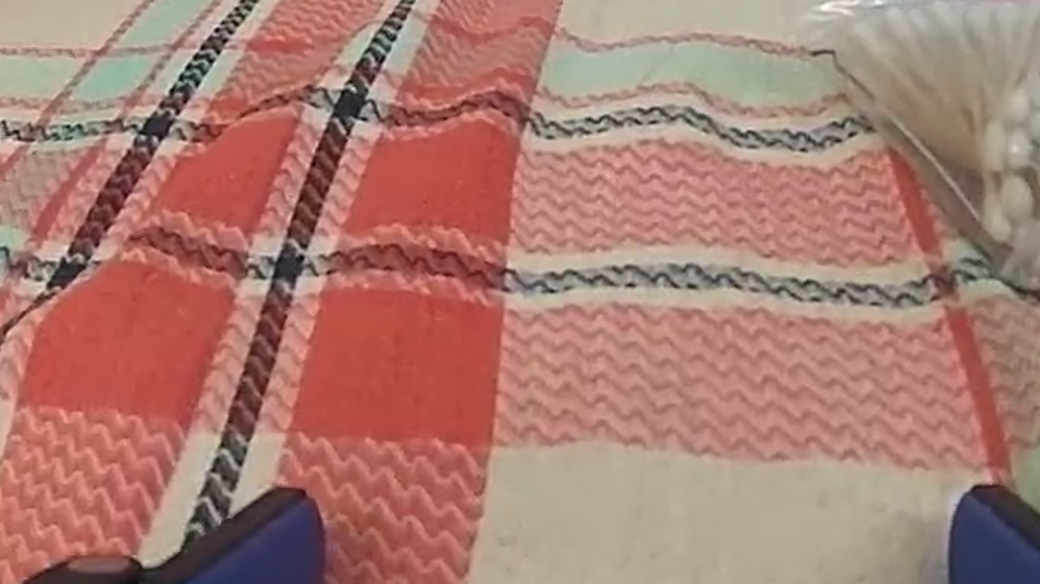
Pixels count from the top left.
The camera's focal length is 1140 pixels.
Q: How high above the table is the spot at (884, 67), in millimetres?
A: 17
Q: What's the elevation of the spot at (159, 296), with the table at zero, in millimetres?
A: 0
